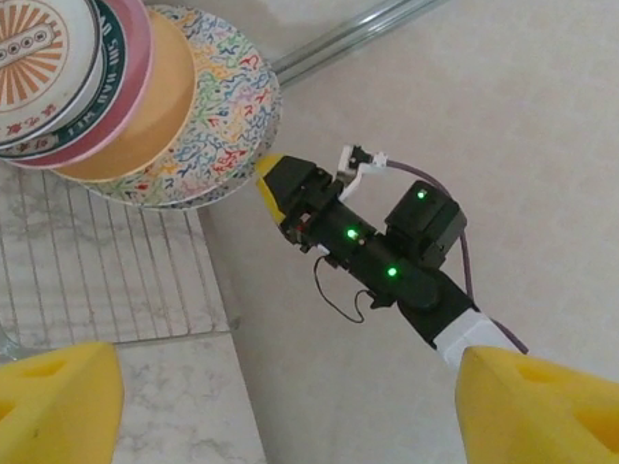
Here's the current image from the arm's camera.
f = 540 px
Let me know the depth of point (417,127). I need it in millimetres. Roughly 785 millimetres.
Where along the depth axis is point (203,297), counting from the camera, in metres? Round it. Roughly 0.77 metres.
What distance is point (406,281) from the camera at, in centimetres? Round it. Roughly 52 centimetres.
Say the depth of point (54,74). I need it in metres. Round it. Roughly 0.44 metres.
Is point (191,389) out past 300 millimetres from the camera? Yes.
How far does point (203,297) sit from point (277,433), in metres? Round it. Roughly 0.24 metres.
